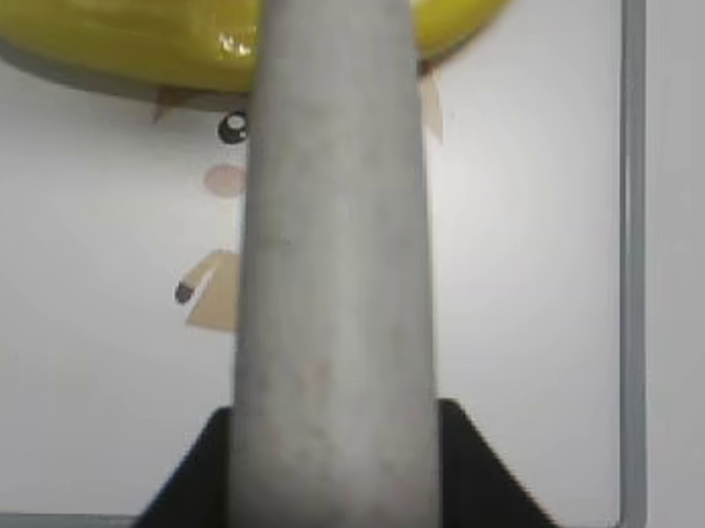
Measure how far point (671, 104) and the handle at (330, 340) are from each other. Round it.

10 inches

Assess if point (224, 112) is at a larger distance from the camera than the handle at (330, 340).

yes

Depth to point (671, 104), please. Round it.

13 inches

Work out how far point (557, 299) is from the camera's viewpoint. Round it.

12 inches

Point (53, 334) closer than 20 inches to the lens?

yes

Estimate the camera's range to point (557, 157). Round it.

12 inches

